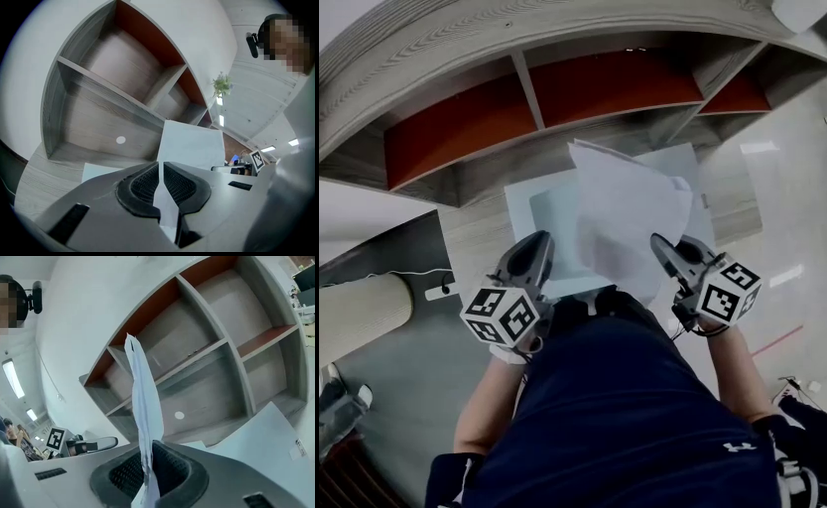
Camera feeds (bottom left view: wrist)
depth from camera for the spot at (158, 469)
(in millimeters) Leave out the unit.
80
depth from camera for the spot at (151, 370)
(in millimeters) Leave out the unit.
444
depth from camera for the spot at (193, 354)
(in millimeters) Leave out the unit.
328
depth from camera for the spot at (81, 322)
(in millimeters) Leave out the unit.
475
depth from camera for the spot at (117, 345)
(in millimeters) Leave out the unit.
360
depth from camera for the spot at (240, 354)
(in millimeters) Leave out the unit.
234
